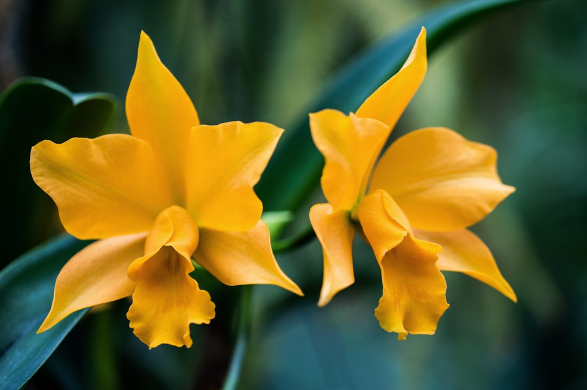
gripper aperture needed for the yellow orchid flower @ column 160, row 208? No need to be exact. Tell me briefly.
Close to 4 inches.
Could a parallel gripper set to 0.3 inches close around the yellow petal @ column 160, row 112? True or false?
false
If you measured the yellow petal @ column 160, row 112 with a tape, what would you get along its longest side? No need to be exact. Tell me briefly.
It comes to about 2 inches.
Please report the distance between the lens and the yellow orchid flower @ column 160, row 208. No need to be exact. Tell me briefly.
Maybe 9 inches.
